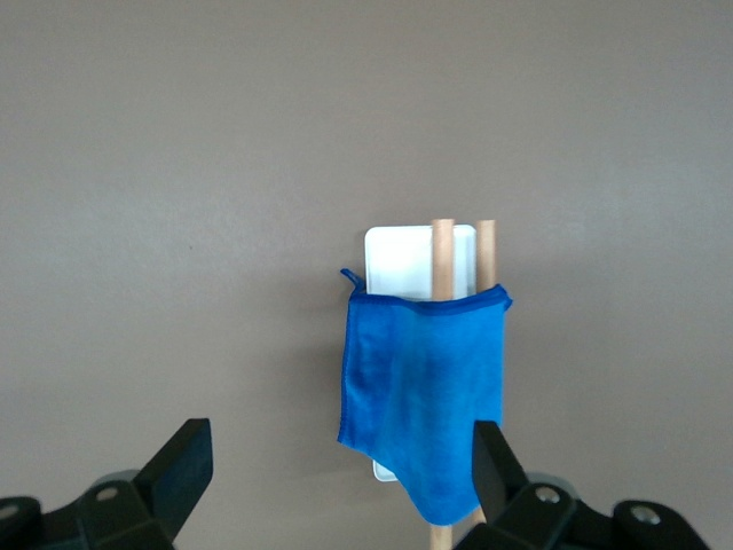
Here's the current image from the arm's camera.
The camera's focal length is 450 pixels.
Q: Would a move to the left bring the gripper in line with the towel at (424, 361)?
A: No
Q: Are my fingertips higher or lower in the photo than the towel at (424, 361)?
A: Lower
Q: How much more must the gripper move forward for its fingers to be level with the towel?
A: Approximately 13.5cm
